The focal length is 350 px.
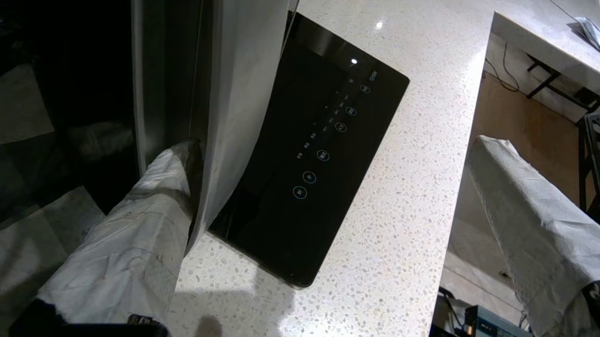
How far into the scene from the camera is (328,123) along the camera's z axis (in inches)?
13.80

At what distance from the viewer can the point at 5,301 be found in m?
0.20

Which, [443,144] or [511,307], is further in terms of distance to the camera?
[511,307]

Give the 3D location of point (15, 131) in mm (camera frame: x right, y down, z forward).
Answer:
(-210, -28, 259)

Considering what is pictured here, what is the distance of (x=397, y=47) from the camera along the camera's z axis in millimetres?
479

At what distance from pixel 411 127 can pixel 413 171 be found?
0.06 meters

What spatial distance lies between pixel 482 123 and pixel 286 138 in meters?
1.69

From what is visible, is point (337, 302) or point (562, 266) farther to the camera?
point (337, 302)

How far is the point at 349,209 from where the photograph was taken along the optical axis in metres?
0.31

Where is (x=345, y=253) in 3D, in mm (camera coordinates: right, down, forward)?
(37, 69, 286)

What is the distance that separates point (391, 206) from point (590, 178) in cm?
41.7

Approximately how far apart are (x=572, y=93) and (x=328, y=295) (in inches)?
100.42

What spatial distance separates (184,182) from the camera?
0.11m

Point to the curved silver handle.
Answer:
(240, 77)

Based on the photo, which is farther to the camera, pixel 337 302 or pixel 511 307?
pixel 511 307

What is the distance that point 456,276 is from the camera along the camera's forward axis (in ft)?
4.09

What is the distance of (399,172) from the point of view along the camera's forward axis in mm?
349

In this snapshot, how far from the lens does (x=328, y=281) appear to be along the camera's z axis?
0.27 meters
